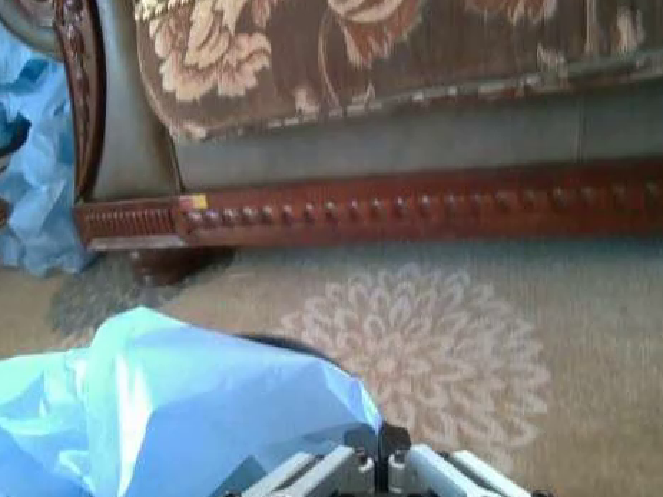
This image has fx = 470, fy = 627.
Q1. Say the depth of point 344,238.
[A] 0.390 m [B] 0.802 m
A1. B

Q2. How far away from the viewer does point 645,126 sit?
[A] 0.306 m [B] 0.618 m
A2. B

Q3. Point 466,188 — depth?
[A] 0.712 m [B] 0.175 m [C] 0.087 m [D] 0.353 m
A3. A

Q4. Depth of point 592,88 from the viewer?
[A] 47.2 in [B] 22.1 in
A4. B

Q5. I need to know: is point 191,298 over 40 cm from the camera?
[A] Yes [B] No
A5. A

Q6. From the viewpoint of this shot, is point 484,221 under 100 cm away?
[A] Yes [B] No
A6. A

